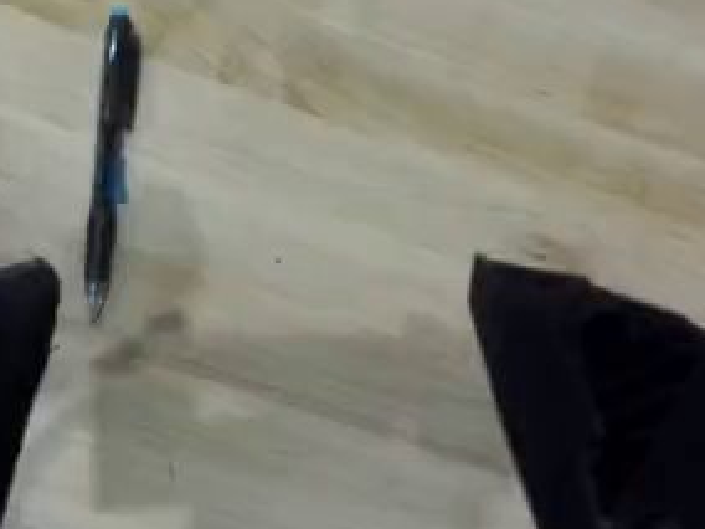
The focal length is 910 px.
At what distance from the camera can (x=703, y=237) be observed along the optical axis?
1.580 feet

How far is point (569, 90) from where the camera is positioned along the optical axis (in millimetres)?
473

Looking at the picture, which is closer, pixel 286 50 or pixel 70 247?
pixel 70 247

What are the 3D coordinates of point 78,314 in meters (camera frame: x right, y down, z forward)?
(-0.126, 0.023, 0.407)

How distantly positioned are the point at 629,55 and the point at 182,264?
0.255 meters

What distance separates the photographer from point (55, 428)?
40.0 centimetres

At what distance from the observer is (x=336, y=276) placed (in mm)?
436

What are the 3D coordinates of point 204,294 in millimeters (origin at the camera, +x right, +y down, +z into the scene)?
(-69, 14, 421)

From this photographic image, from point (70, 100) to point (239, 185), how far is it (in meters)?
0.089

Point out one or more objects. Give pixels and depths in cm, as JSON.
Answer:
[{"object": "black pen", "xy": [112, 160], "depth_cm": 41.1}]

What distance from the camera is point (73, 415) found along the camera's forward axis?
40.2 cm

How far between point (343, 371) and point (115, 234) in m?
0.124

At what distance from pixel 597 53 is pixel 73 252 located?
283 millimetres

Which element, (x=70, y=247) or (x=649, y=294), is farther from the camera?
(x=649, y=294)

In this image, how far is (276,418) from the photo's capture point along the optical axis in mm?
423

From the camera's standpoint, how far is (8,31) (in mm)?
412

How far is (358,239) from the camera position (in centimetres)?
44.0
